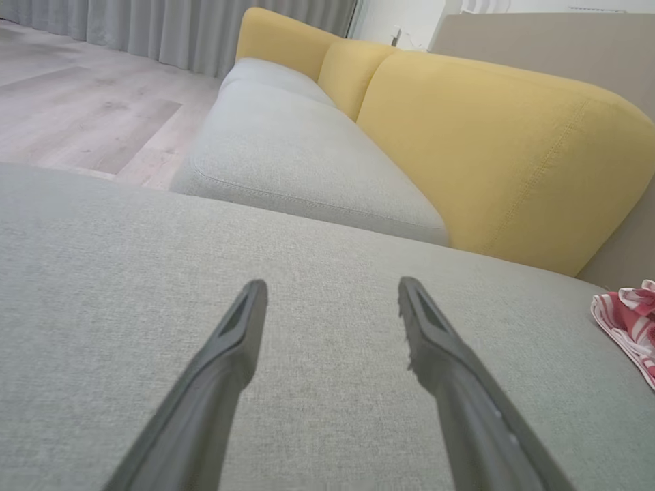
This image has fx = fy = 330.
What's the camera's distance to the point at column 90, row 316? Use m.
About 0.210 m

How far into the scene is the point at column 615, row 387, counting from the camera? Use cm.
About 31.3 cm

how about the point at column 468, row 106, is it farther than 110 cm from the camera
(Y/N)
N

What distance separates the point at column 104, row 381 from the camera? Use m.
About 0.178 m

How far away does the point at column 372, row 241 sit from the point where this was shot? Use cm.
About 44.0 cm

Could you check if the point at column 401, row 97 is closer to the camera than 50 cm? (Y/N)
N

